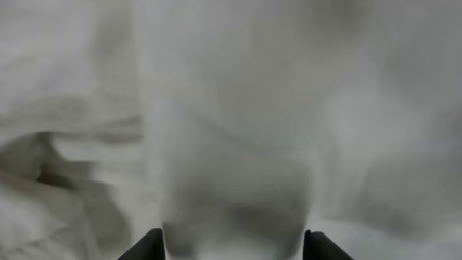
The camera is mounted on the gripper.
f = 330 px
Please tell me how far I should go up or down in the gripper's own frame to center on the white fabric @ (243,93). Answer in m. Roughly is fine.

It's 0.03 m up in the gripper's frame.

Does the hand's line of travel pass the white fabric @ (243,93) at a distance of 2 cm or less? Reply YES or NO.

NO.

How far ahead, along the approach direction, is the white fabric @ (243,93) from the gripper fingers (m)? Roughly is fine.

Still 0.04 m.

